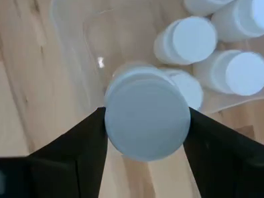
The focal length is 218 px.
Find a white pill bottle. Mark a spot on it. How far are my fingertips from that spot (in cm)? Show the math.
Where the fingertips would meet: at (147, 117), depth: about 11.0 cm
White pill bottle: at (147, 117), depth: about 8.8 cm
Forward = object depth - fingertip depth = 8.8 - 11.0 = -2.2 cm
Right of the fingertips: about -0.2 cm
Down from the fingertips: about -0.4 cm
Total distance = sqrt(forward^2 + right^2 + down^2) = sqrt((-2.2)^2 + (-0.2)^2 + (-0.4)^2) = 2.2 cm
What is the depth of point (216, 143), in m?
0.070
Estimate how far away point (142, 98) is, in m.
0.087
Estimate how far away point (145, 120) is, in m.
0.088
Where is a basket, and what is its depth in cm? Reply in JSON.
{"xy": [66, 30], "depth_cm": 24.1}
